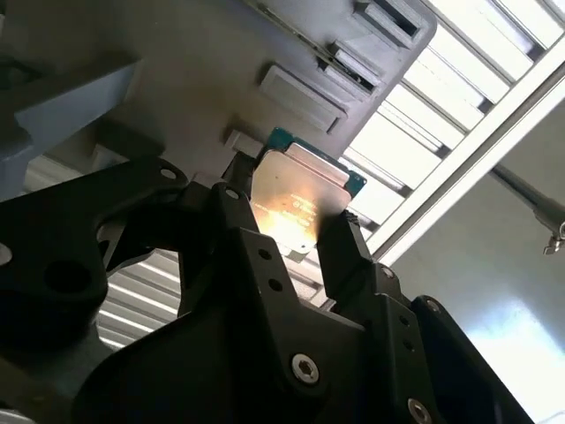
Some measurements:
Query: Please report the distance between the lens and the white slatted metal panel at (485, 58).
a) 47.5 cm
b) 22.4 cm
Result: b)
